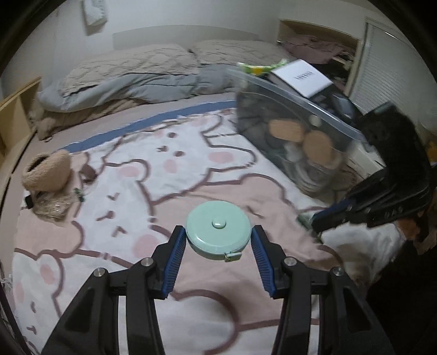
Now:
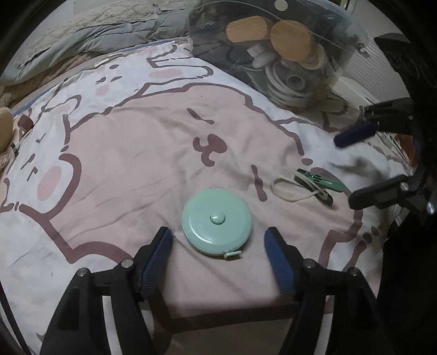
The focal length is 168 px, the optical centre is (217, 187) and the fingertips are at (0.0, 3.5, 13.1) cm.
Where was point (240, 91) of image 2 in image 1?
[278, 182]
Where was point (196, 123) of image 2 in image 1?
[252, 216]
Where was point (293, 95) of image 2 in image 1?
[314, 185]
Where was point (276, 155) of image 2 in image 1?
[297, 239]
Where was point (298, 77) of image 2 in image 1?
[319, 172]
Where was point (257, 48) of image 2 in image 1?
[292, 147]
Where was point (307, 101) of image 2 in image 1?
[323, 187]
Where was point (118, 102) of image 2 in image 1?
[190, 185]
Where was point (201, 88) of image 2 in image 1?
[251, 180]
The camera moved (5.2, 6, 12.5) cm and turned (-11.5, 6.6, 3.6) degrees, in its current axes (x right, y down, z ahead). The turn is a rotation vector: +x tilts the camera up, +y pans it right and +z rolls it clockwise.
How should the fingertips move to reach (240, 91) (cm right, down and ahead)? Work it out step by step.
Same point in image 1: (278, 182)
Lens distortion: too large to triangulate
Depth ≈ 22.9 cm
Right of the camera ≈ 3.7 cm
Down from the camera ≈ -15.0 cm
From the fingertips = (right, down, depth) − fingertips = (3.7, -15.0, 22.9) − (0.0, 3.5, 13.1) = (3.7, -18.5, 9.8) cm
If I closed now, would that point be between the fingertips? no
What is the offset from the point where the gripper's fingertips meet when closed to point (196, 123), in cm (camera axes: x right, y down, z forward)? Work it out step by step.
Same point in image 1: (252, 216)
Lens distortion: too large to triangulate
Depth ≈ 17.3 cm
Right of the camera ≈ -2.2 cm
Down from the camera ≈ -7.1 cm
From the fingertips = (right, down, depth) − fingertips = (-2.2, -7.1, 17.3) − (0.0, 3.5, 13.1) = (-2.2, -10.6, 4.2) cm
If I closed now, would that point be between the fingertips? no
